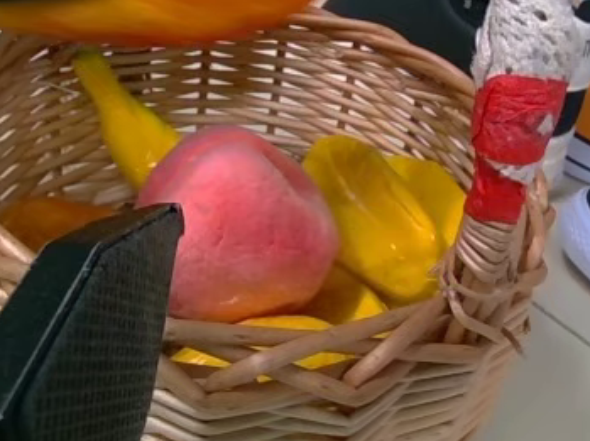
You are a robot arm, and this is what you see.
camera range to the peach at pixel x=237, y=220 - 21 cm
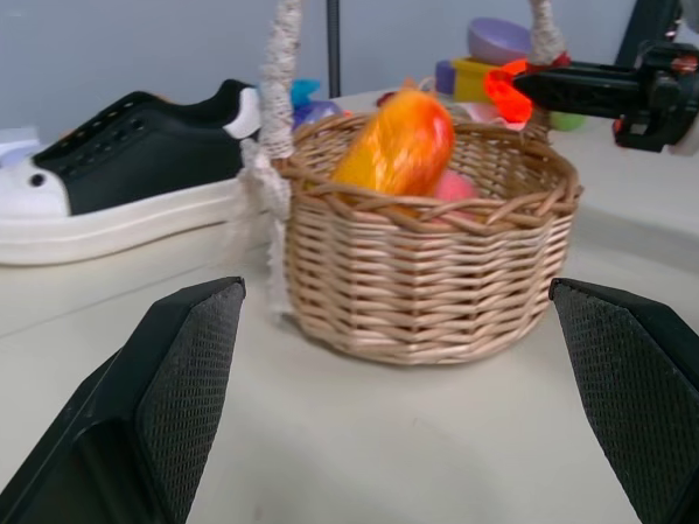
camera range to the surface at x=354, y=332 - 24 cm
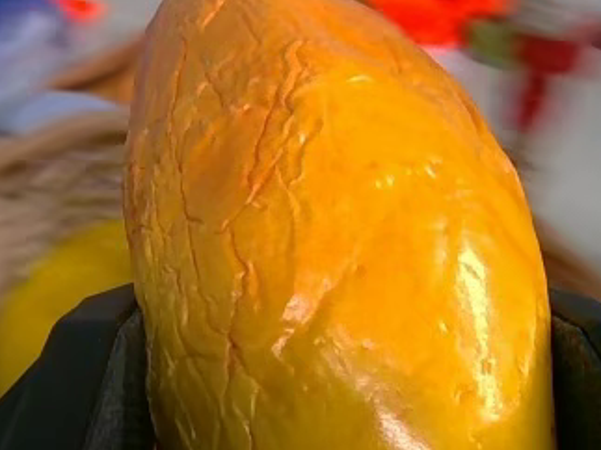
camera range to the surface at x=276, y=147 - 8 cm
